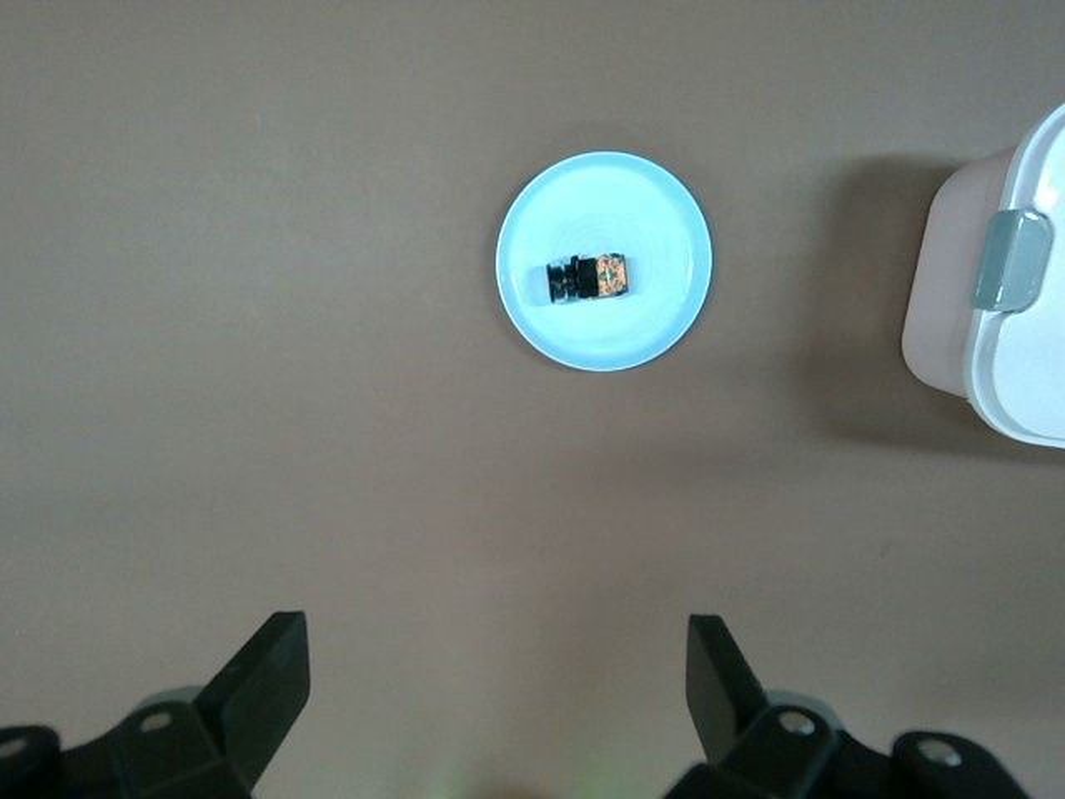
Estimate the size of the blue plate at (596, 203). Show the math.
Actual span ≈ 18.6 cm
Edge pixels: (604, 152), (604, 370)
Apparent span = 370 - 152 = 218 px
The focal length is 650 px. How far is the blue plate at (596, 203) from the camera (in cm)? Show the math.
Depth = focal length · actual span / apparent span = 650 · 18.6 / 218 = 55.5 cm
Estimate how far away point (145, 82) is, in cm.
54.8
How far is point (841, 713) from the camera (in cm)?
65.3
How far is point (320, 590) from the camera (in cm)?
63.1
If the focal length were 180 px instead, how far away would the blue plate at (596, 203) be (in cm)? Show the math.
Depth = focal length · actual span / apparent span = 180 · 18.6 / 218 = 15.4 cm
